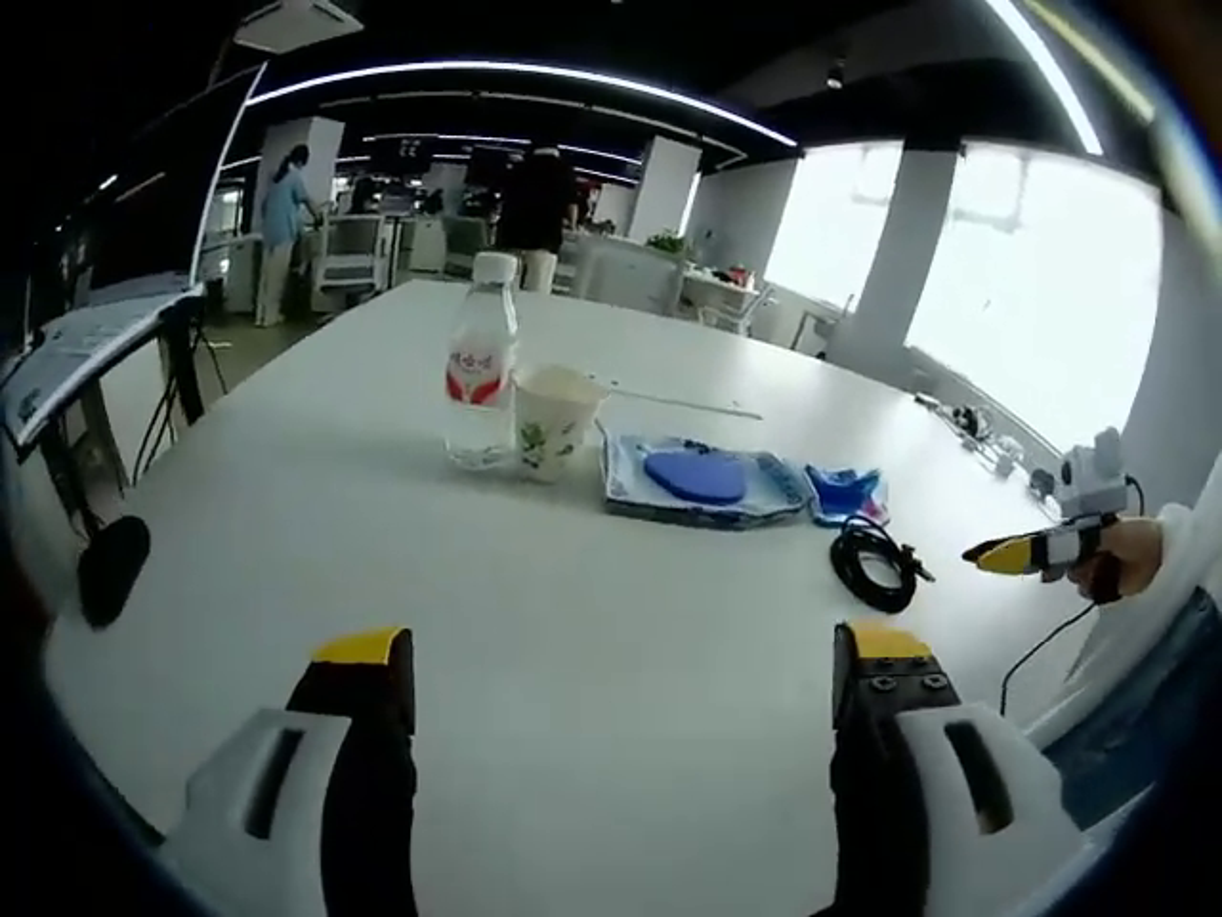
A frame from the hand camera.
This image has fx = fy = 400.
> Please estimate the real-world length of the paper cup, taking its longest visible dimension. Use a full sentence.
The actual length of the paper cup is close to 94 mm.
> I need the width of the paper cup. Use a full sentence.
The width of the paper cup is 60 mm.
